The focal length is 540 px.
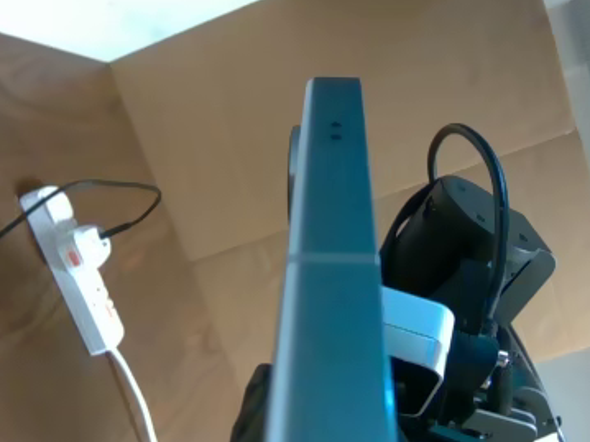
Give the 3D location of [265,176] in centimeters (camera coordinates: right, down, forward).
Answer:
(-5.5, -8.5, 102.6)

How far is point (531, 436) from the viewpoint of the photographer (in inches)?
10.75

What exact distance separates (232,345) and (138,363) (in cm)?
36.6

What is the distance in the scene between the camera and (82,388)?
61.5 centimetres

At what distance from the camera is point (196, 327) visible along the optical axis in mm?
1008

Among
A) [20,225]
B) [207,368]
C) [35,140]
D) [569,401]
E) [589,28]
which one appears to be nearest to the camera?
[20,225]

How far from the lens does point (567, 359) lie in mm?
3460

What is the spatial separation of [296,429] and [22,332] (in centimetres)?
56.6

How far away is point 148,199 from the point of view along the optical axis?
99.6 centimetres

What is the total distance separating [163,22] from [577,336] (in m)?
0.952

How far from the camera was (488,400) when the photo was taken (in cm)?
27.2

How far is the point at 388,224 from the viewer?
1012 mm

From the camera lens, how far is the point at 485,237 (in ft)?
0.800

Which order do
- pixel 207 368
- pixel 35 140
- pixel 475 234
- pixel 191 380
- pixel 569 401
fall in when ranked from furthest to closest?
1. pixel 569 401
2. pixel 207 368
3. pixel 191 380
4. pixel 35 140
5. pixel 475 234

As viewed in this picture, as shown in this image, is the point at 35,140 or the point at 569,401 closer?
the point at 35,140

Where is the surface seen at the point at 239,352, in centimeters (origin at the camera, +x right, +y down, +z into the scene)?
(-11.3, 27.0, 110.3)

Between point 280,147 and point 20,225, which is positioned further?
point 280,147

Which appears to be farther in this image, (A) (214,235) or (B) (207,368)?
(A) (214,235)

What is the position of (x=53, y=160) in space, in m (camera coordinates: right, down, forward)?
(-0.318, -0.080, 0.720)

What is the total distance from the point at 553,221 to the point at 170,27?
775 mm

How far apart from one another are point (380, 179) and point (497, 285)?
0.766 meters

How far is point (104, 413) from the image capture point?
0.637 m

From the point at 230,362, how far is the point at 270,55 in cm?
61.6
